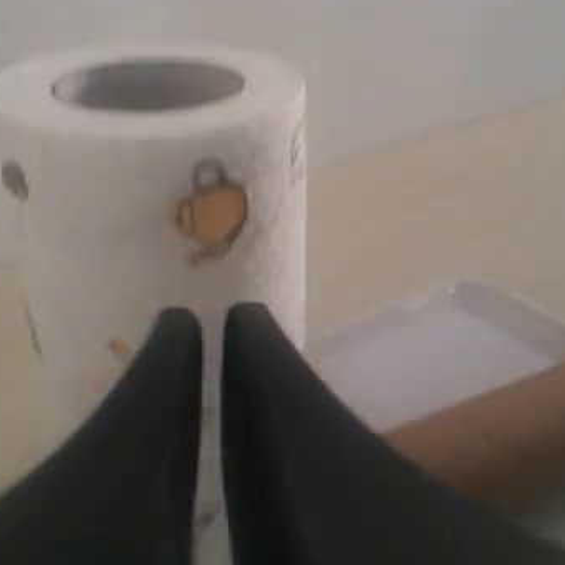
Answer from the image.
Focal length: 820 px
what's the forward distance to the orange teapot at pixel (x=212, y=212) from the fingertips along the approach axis Roughly 0.072 metres
